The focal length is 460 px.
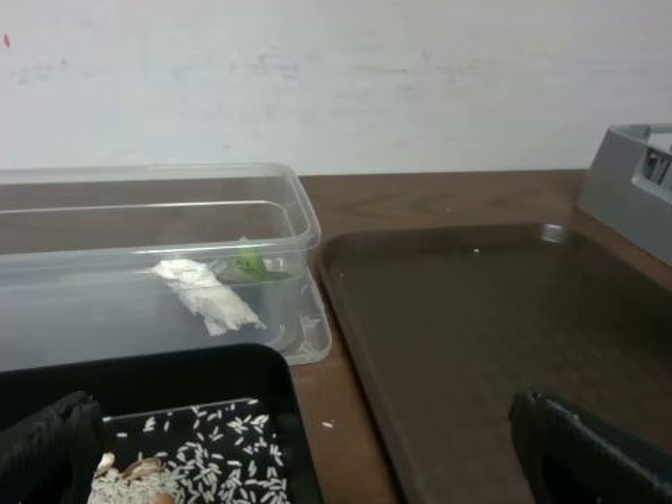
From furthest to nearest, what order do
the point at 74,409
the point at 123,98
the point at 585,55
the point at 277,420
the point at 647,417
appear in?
the point at 585,55
the point at 123,98
the point at 647,417
the point at 277,420
the point at 74,409

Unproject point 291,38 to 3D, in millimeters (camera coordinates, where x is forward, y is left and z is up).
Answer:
(528, 52, 249)

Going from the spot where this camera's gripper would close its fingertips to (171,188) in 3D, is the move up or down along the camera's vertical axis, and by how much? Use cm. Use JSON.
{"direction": "up", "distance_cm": 8.6}

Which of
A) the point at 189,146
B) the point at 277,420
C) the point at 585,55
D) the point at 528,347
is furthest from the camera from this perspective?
the point at 585,55

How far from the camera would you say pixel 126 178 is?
35.3 cm

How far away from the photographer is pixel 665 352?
14.65 inches

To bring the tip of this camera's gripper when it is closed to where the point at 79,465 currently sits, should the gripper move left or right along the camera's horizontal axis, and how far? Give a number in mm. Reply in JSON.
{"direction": "left", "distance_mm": 43}

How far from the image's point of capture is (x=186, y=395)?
0.909ft

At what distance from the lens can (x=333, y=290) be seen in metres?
0.392

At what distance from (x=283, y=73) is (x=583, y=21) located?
0.394 metres

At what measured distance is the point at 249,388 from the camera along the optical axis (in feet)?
0.939

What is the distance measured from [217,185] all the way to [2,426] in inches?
8.67

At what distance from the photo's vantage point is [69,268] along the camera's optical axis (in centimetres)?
24.4

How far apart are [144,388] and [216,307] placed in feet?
0.217

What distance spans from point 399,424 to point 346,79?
42.7 cm

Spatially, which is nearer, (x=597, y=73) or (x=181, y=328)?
(x=181, y=328)

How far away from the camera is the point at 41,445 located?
73 millimetres

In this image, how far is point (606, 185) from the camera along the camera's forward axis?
0.557 m

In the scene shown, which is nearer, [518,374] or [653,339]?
[518,374]

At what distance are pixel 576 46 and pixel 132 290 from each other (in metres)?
0.635

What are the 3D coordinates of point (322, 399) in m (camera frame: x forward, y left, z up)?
(0.301, 0.009, -0.098)

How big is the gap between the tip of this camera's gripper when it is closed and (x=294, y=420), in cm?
16.1

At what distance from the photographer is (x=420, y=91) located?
598 millimetres

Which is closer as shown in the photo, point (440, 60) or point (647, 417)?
point (647, 417)

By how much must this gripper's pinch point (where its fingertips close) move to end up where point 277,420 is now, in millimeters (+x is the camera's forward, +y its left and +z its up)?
(176, 28, -67)

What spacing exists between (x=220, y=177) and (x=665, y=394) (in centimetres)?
36.5

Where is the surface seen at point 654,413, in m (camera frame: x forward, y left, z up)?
(0.316, -0.212, -0.108)
